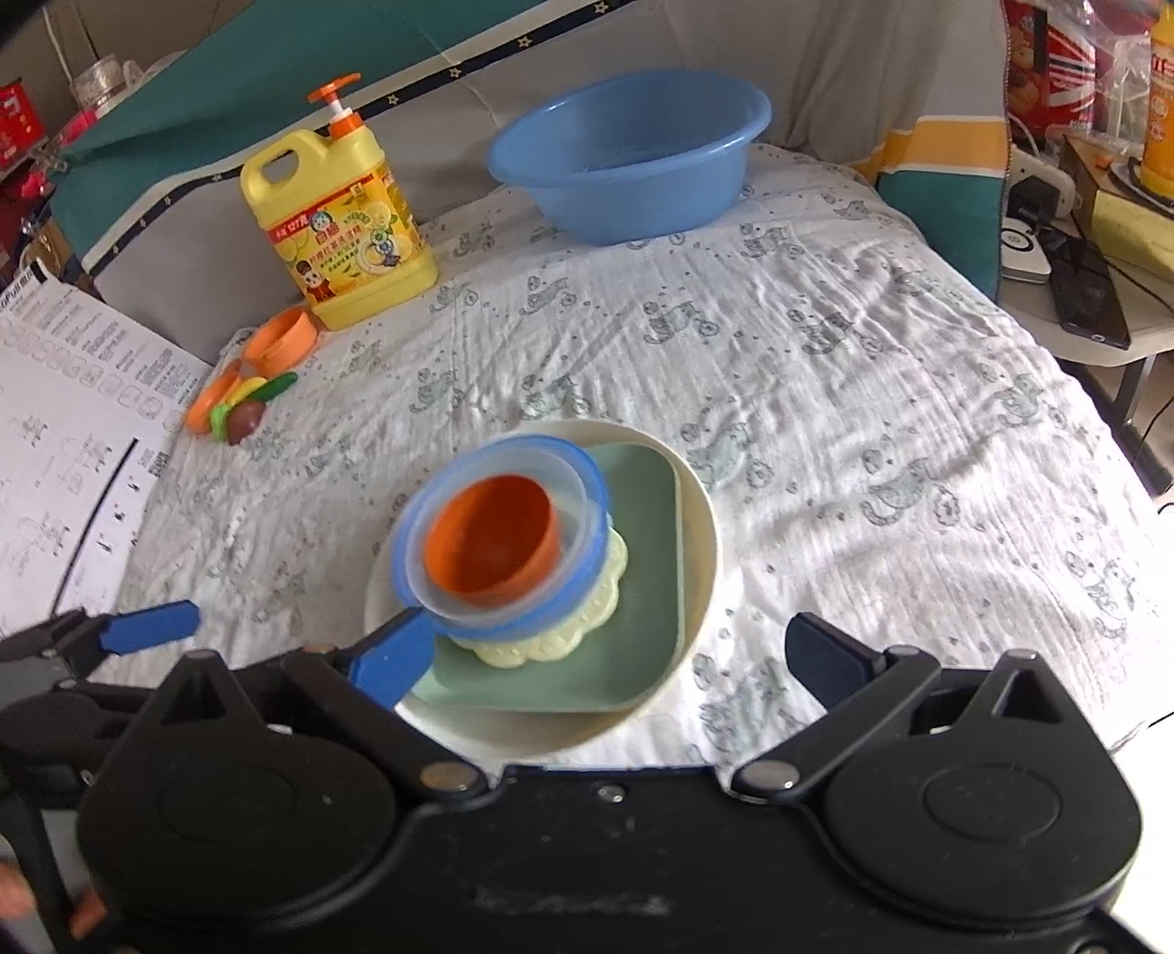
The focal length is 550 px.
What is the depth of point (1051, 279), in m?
0.357
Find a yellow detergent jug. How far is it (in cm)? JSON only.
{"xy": [340, 223], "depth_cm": 44.8}
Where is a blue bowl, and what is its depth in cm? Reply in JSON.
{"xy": [666, 124], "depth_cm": 51.5}
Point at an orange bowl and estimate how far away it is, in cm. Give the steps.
Position in the image: (491, 544)
Endpoints: (446, 591), (545, 491)
Size in the image = √((545 - 446)² + (591 - 491)²) = 141 px
True size ≈ 6.4 cm
Distance from the camera = focal length × true size / size in the image = 550 × 6.4 / 141 = 25.0 cm
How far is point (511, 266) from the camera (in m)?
0.489
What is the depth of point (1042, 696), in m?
0.062
